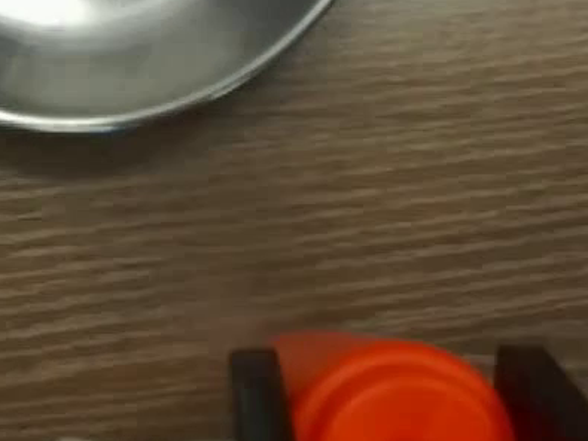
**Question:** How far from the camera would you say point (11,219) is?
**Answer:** 24.7 centimeters

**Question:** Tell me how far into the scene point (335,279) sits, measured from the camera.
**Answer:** 26.1 centimeters

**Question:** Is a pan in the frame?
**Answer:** Yes

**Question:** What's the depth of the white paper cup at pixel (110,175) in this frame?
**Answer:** I don't see the white paper cup anywhere in the frame.

